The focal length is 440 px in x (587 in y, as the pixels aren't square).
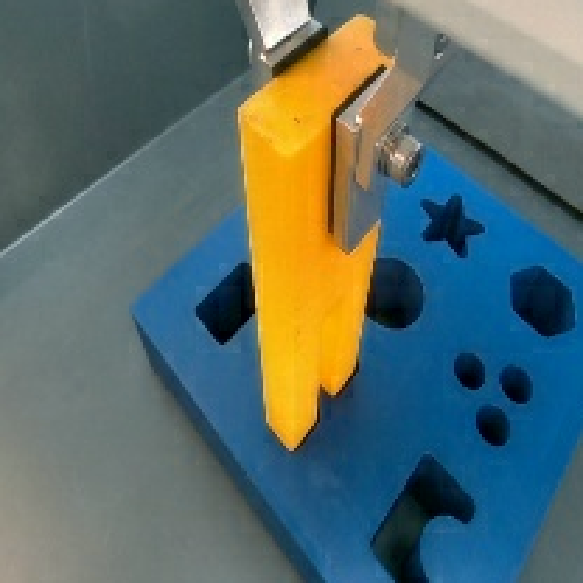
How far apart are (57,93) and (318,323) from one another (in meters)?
0.293

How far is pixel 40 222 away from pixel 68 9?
0.427ft

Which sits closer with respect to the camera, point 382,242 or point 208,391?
point 208,391

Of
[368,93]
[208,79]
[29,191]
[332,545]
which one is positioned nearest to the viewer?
[368,93]

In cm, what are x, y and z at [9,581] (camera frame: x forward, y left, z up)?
(24.6, 15.7, -12.2)

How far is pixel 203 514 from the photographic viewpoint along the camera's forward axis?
0.263 m

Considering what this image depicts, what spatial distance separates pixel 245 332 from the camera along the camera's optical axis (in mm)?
262

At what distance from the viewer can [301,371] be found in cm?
18.3

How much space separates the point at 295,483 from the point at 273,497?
0.041 ft

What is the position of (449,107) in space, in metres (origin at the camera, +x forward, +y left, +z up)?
(0.421, -0.155, 0.135)

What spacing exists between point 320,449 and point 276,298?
0.324ft

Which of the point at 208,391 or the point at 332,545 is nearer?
the point at 332,545

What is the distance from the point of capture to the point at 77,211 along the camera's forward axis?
37.5 centimetres

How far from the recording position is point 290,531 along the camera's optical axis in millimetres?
212

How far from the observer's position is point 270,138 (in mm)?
113

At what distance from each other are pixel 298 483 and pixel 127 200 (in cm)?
25.3

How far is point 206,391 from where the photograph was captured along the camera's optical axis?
245 millimetres

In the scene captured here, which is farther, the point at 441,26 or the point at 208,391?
the point at 208,391

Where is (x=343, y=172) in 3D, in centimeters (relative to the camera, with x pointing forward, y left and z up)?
(12.1, -1.4, 2.5)

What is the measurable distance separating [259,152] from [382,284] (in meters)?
0.201

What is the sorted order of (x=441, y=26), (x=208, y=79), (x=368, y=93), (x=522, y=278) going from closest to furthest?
(x=441, y=26) → (x=368, y=93) → (x=522, y=278) → (x=208, y=79)

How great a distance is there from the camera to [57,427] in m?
0.287

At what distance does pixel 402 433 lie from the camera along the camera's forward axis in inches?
9.20
